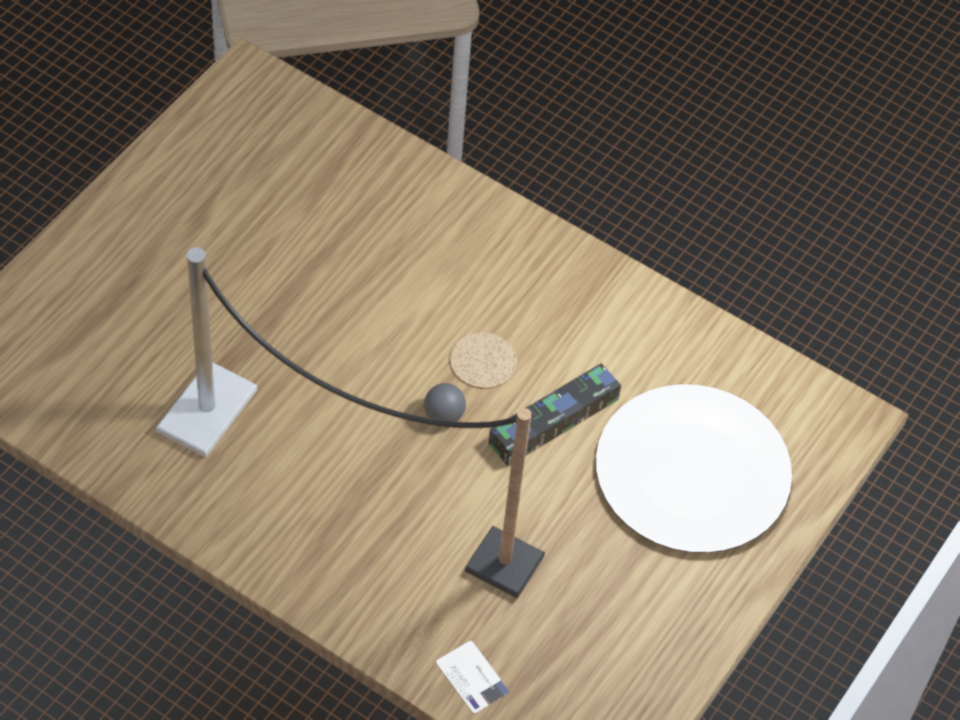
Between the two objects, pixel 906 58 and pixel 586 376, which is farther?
pixel 906 58

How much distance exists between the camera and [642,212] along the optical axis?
439.2 centimetres

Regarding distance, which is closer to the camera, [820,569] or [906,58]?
[820,569]

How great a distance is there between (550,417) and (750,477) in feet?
0.914

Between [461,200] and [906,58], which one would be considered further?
[906,58]

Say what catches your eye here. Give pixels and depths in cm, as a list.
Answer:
- card (472, 677): 293.0 cm
- plate (693, 468): 312.0 cm

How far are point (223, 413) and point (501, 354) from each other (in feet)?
1.282

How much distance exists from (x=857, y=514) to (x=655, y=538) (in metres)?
1.085

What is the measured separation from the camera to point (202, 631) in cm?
384.2

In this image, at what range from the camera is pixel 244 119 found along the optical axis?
3424mm

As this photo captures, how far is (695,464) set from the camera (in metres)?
3.124

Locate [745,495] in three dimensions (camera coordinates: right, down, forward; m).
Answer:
(0.352, 0.180, 3.100)

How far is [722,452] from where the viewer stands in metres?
3.137

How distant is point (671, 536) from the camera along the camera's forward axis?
3.048 metres

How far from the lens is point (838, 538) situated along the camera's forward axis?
13.161 ft

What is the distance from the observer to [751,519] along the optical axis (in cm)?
307.1

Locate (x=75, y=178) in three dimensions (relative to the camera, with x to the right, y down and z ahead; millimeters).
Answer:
(-755, -339, 4362)

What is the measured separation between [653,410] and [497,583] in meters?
0.347
